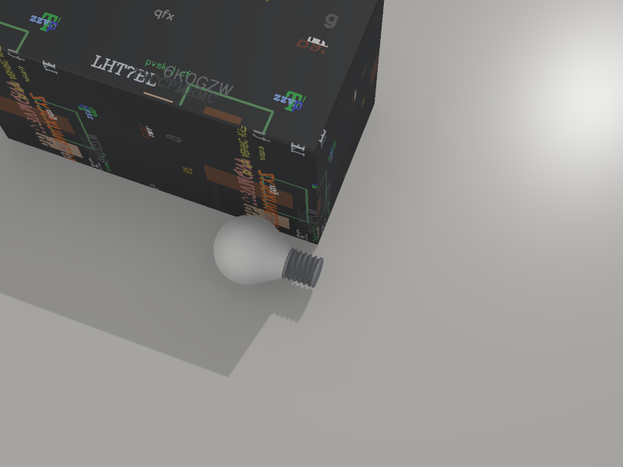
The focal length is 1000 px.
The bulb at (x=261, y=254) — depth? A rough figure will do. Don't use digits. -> Thirty-five centimetres.
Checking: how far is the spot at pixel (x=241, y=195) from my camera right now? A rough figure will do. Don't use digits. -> Thirty-six centimetres.
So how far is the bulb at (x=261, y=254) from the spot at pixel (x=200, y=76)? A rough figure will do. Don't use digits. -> Seven centimetres.
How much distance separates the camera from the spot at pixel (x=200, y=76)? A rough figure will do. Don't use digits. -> Thirty-two centimetres.
